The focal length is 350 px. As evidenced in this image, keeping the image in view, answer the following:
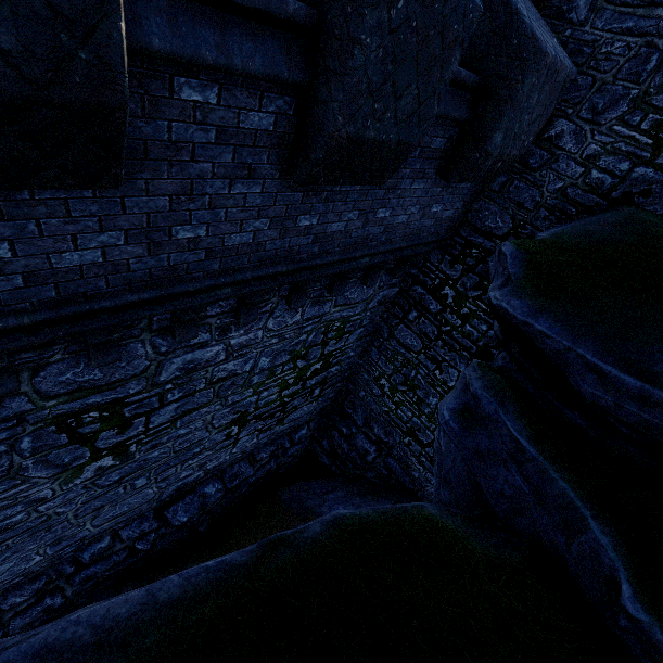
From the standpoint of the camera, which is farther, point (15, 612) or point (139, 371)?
point (15, 612)

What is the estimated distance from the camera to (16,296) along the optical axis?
9.08ft

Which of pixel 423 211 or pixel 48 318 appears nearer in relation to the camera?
pixel 48 318

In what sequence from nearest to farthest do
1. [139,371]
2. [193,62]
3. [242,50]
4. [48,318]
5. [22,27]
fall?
[22,27] → [193,62] → [242,50] → [48,318] → [139,371]

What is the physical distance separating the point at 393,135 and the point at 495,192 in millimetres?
4235

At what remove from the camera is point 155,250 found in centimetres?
327

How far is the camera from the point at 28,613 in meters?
7.49

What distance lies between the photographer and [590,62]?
529 centimetres

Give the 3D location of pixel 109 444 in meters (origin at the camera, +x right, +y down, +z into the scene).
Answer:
(-3.71, 1.88, 5.76)

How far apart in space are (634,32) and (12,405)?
950cm

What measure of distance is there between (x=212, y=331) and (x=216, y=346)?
43 centimetres

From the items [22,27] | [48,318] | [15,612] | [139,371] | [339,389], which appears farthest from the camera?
[339,389]

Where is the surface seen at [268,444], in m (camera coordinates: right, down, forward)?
(-2.00, 3.58, 11.03)

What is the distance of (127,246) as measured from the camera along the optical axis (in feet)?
10.1

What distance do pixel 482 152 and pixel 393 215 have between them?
147 centimetres

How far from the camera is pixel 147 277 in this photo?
3411 millimetres

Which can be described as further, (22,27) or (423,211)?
(423,211)

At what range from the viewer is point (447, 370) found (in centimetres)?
867

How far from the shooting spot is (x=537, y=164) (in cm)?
614

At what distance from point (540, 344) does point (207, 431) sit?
6727 mm

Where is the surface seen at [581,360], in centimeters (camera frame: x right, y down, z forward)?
(252, 29, 354)

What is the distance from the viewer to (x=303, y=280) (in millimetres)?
5278

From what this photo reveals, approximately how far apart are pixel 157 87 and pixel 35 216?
1.27m
